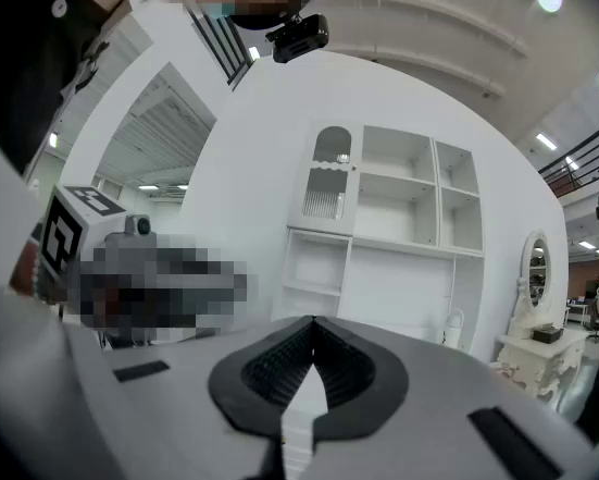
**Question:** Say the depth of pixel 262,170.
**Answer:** 115.7 cm

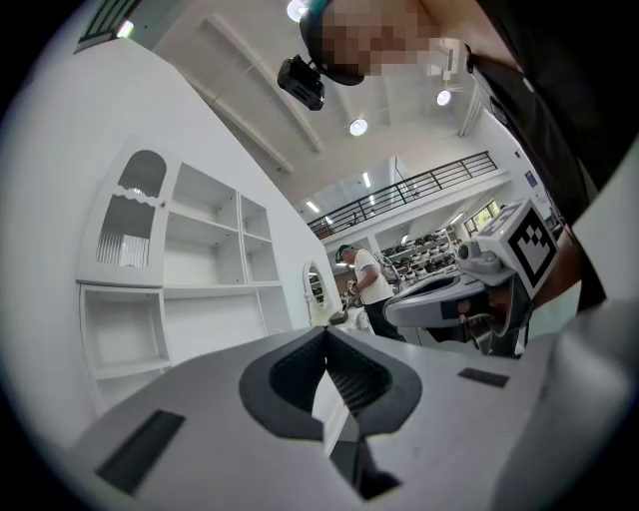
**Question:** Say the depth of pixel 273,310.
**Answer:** 103.1 cm

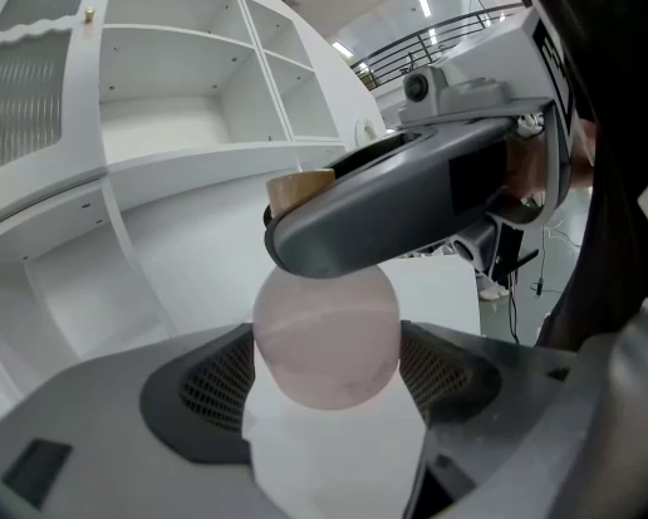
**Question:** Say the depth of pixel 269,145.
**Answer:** 38.5 cm

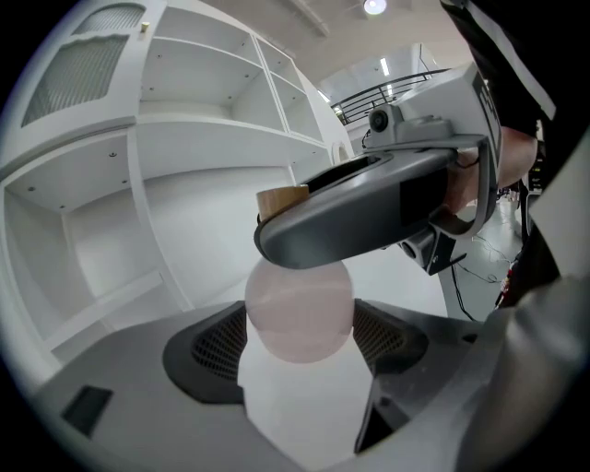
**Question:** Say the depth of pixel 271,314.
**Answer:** 7.0 cm

